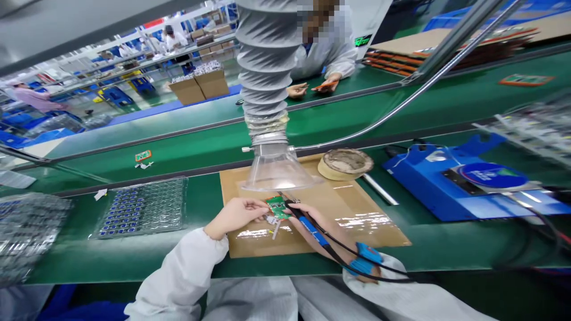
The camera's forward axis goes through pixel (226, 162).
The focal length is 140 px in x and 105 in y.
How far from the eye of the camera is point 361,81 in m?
0.72

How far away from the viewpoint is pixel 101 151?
94.7cm

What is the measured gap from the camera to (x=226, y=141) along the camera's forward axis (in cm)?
74.1

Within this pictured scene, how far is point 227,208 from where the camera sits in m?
0.32

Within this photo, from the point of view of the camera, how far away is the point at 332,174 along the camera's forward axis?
1.189 ft

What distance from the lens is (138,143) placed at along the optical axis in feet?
2.82

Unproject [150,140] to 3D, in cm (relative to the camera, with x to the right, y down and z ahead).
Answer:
(-45.2, -17.6, 84.2)

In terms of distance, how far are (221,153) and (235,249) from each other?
541mm

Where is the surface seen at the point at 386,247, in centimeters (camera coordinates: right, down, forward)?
(32.5, 22.8, 28.7)

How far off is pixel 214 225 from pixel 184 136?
2.132 feet

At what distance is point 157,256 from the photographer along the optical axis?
38.7cm

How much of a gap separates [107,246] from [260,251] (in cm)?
46.2

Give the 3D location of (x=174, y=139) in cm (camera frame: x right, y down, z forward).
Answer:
(-29.6, -17.5, 80.3)

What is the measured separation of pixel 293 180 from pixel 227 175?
0.24 meters

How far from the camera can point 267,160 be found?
313mm

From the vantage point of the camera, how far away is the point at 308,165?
1.483ft
